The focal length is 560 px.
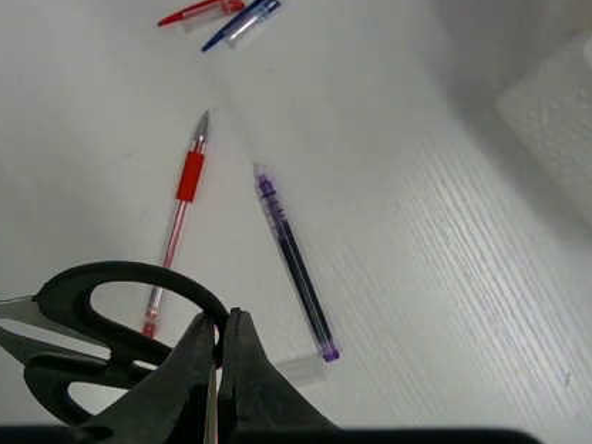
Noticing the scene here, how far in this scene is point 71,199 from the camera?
0.331 meters

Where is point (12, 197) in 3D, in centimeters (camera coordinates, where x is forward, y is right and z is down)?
(33.1, -17.4, -1.6)

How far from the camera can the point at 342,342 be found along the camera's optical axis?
33.1 cm

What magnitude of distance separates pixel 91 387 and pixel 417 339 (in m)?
0.198

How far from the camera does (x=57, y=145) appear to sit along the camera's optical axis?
331 mm

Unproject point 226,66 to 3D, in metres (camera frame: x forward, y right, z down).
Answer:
(0.330, -0.041, -0.091)

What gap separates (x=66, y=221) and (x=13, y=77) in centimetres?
9.3

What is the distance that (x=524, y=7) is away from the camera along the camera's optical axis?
1.084 ft

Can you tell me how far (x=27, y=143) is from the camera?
0.331m

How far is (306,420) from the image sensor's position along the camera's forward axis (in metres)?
0.078

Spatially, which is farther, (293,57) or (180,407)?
(293,57)

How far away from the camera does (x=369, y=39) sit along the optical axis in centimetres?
33.0

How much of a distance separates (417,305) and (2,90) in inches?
11.04

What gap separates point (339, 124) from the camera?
33.0 cm

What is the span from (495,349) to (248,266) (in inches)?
5.93

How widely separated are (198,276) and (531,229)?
193mm

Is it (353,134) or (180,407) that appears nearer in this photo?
(180,407)

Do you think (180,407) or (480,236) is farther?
(480,236)

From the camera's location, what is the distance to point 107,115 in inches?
13.01

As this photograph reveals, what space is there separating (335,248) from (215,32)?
0.144 meters

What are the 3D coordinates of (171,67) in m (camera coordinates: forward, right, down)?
(0.330, -0.074, -0.091)
